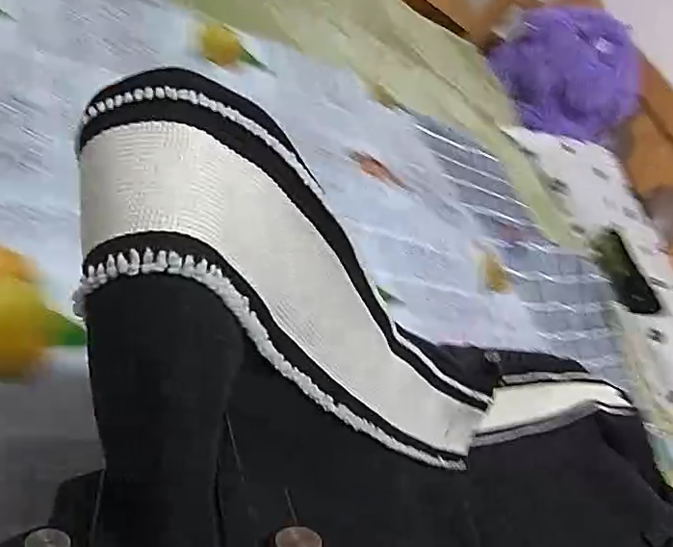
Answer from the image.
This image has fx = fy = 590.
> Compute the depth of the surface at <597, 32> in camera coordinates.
approximately 129.9 centimeters
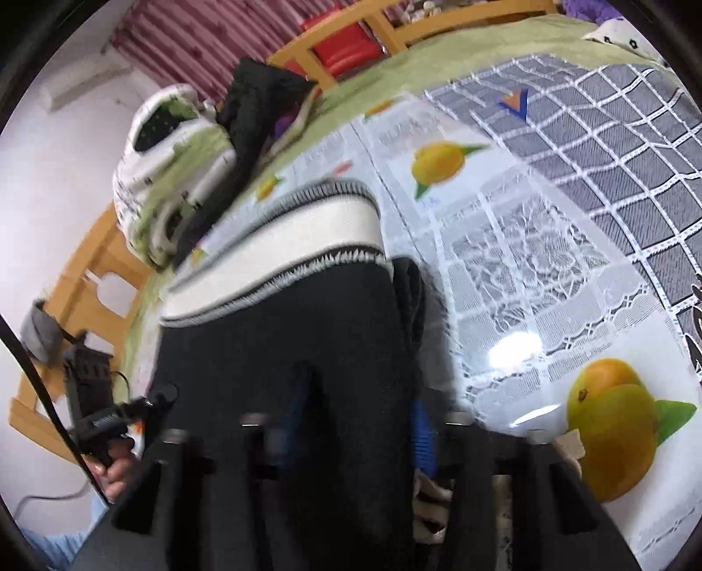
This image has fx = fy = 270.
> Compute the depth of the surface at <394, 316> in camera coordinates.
approximately 12.9 centimeters
